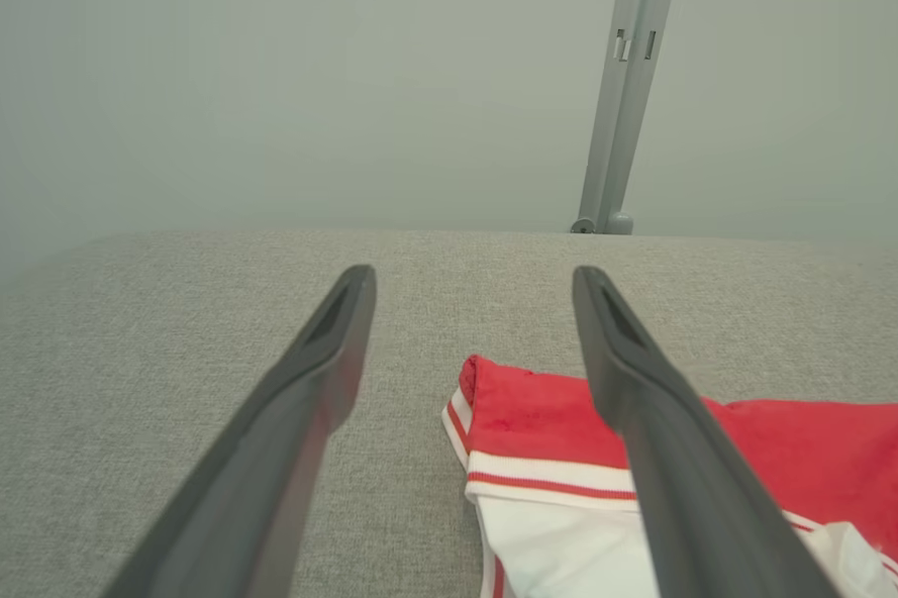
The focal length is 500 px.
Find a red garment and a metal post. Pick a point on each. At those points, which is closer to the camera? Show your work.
Red garment: pixel (822, 454), depth: about 20.5 cm
Metal post: pixel (630, 70), depth: about 65.1 cm
Comparison: 20.5 < 65.1
Answer: red garment
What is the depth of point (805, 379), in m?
0.272
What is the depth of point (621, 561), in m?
0.151
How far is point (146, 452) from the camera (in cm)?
22.2
